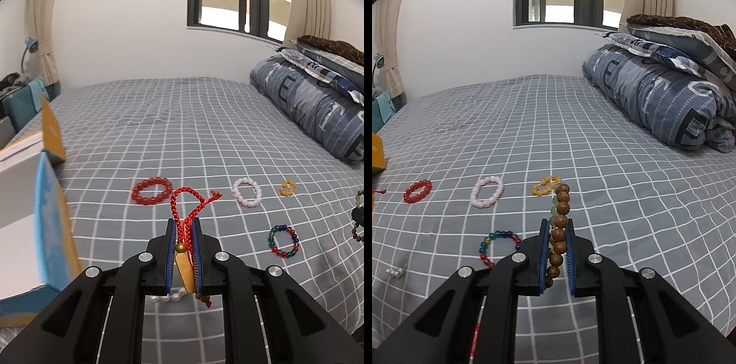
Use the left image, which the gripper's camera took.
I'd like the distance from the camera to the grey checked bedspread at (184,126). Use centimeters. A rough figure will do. Approx. 58 cm.
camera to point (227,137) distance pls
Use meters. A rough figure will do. Approx. 0.52 m.
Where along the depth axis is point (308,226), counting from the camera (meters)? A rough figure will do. Approx. 0.26 m.
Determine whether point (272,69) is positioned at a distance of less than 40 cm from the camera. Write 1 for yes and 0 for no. 0
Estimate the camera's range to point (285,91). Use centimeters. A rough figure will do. Approx. 67 cm.
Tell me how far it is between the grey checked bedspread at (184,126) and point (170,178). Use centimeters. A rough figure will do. Approx. 29 cm.
